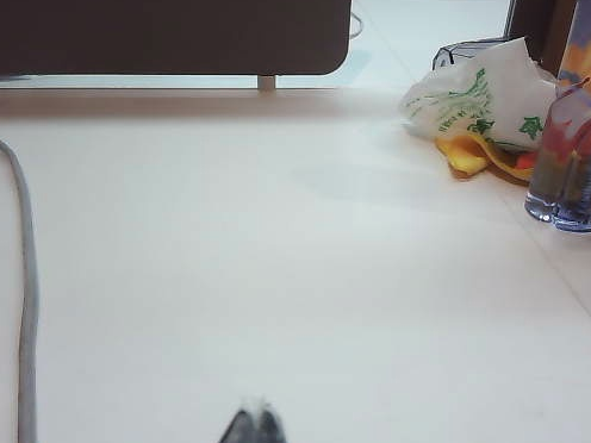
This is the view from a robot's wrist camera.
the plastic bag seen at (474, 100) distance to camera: 49.2 cm.
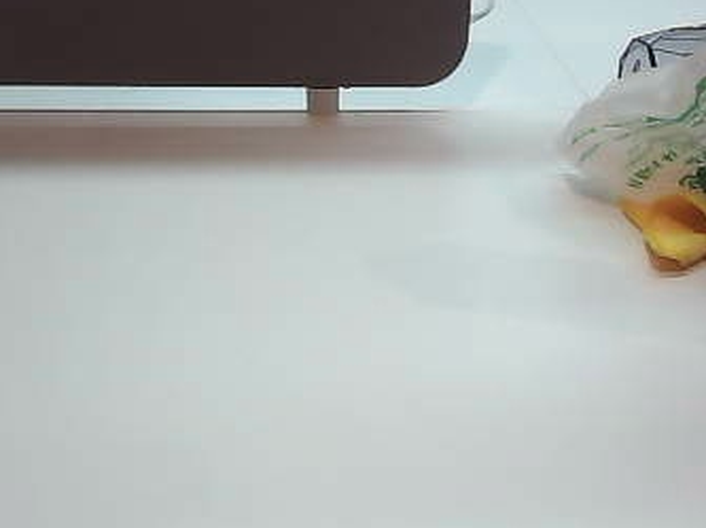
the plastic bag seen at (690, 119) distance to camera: 49.6 cm.
